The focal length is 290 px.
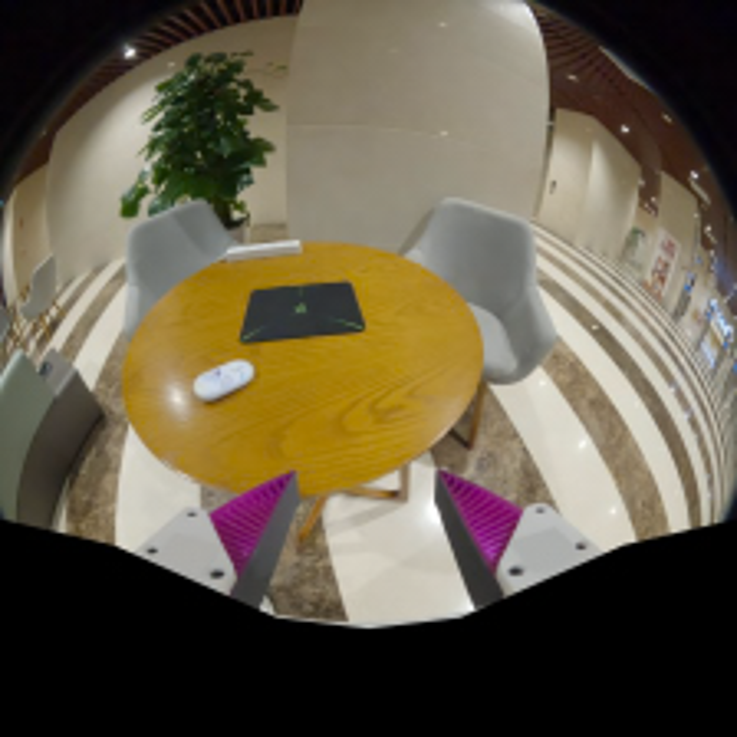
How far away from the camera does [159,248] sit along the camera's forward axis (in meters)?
0.990

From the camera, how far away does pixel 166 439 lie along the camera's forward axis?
348 millimetres

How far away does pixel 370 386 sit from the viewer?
0.456 metres

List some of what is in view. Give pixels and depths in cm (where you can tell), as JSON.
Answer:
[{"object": "white mouse", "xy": [222, 380], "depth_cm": 40.9}, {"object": "green potted plant", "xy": [205, 126]}, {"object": "large white column", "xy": [416, 100]}, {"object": "round yellow wooden table", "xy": [347, 396], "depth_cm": 43.9}]

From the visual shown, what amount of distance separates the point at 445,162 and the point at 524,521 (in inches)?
58.52

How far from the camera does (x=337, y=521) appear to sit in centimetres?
101.6

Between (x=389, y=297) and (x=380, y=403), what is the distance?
30.7 centimetres

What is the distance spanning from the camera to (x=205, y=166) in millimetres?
1234

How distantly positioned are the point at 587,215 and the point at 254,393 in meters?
7.678

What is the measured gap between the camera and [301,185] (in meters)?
1.043

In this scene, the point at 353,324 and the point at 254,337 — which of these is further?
the point at 353,324

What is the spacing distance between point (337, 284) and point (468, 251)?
2.698 feet

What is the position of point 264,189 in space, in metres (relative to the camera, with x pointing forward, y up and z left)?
(3.094, 2.361, 1.379)

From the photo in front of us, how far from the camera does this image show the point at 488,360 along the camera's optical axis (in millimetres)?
1017

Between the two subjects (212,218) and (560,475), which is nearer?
(212,218)

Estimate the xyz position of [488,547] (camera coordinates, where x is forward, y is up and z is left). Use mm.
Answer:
(81, -64, -43)

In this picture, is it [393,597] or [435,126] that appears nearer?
[393,597]

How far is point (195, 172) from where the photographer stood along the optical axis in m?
1.185
